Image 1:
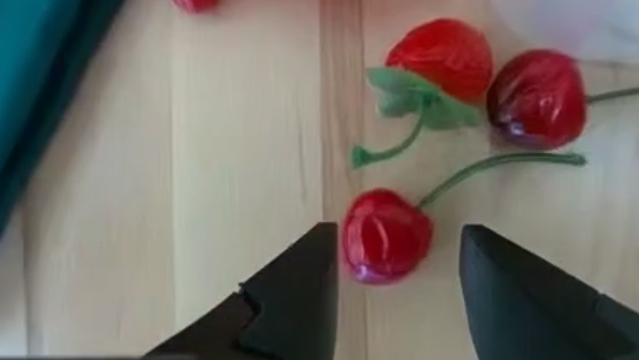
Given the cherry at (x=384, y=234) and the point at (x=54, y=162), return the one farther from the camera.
The point at (x=54, y=162).
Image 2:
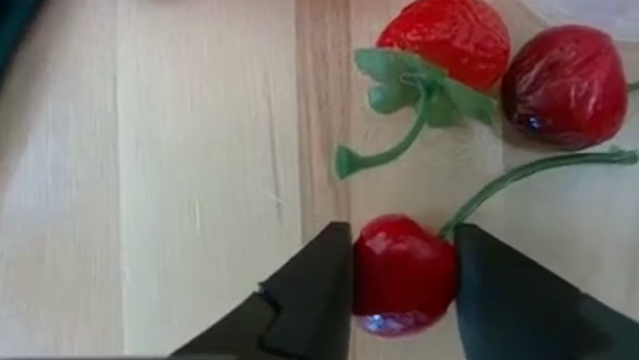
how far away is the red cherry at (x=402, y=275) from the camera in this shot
About 0.098 m.
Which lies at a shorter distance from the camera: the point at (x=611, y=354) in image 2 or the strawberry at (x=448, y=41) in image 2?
The point at (x=611, y=354) in image 2.
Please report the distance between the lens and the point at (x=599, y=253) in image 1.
About 0.130 m.
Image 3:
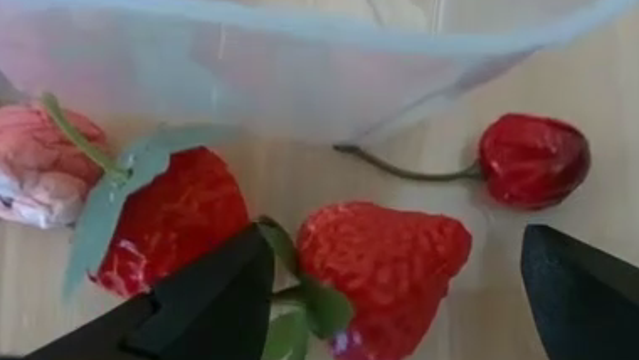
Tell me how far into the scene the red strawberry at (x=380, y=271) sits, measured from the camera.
About 0.099 m.
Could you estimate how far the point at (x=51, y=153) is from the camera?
About 0.109 m.
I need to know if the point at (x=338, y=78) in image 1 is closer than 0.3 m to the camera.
Yes.
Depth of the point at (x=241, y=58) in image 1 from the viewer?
About 0.152 m.
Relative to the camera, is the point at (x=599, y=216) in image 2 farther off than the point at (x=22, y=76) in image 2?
No.
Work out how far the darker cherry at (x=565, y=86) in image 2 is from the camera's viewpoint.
About 0.093 m.
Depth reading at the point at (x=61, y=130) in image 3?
About 0.110 m.
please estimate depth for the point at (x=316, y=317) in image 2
About 0.069 m.
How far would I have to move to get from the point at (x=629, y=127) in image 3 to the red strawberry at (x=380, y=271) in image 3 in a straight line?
About 0.074 m.
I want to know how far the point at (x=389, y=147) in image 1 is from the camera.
About 0.142 m.
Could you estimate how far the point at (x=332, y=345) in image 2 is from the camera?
About 0.078 m.
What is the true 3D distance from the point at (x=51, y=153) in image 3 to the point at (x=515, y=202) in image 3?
About 0.095 m.
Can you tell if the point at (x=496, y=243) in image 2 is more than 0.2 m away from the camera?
No.
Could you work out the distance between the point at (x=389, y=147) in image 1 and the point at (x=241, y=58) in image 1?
About 0.049 m.
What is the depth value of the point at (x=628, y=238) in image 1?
About 0.128 m.
